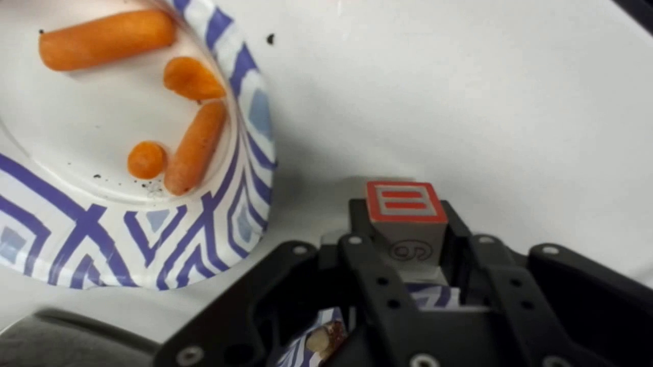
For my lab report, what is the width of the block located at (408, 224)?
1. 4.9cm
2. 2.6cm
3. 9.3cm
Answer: 2
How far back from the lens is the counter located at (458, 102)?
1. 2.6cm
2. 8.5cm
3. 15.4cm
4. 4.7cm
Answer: 3
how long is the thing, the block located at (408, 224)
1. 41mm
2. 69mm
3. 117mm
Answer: 1
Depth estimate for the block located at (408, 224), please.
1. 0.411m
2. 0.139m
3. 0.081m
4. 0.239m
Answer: 2
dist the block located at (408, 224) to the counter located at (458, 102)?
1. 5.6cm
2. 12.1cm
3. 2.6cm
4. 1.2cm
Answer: 1
